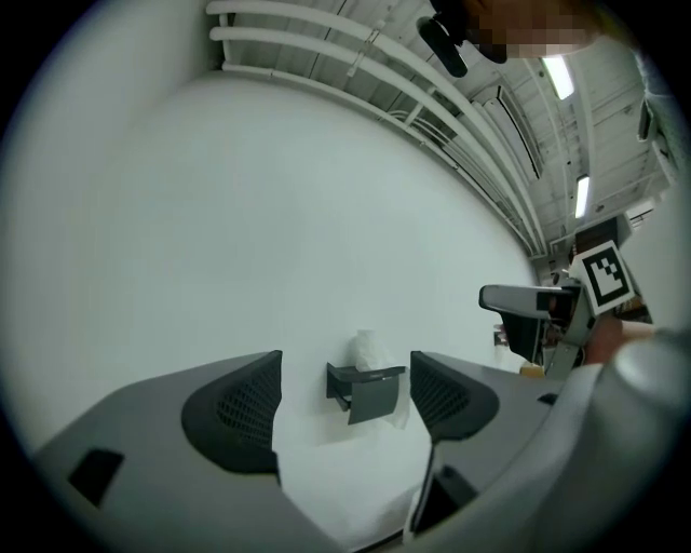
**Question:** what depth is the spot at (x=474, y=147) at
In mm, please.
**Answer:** 868

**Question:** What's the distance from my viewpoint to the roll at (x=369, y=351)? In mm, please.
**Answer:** 357

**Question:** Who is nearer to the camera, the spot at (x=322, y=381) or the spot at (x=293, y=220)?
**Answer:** spot at (x=322, y=381)

